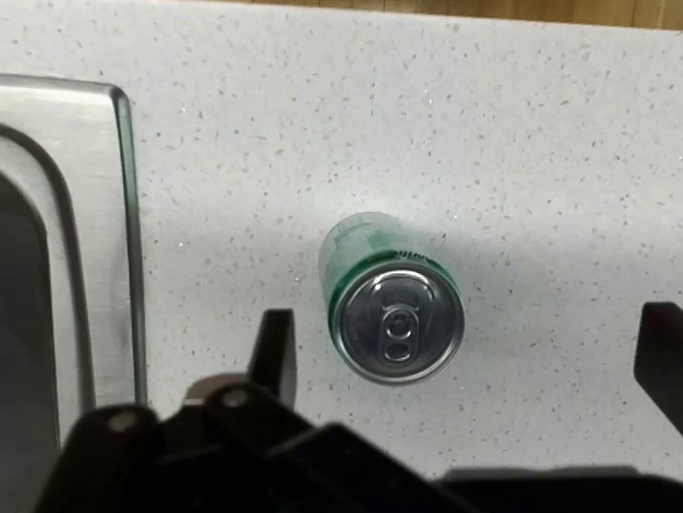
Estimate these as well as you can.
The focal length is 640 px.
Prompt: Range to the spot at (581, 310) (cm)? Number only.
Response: 37.5

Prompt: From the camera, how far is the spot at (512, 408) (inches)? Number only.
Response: 15.3

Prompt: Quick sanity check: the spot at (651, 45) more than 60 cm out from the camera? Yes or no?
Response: no

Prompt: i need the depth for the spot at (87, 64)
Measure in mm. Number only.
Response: 321

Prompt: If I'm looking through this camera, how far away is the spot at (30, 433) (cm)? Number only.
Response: 50.5

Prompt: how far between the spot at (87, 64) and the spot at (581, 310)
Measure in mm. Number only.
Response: 302

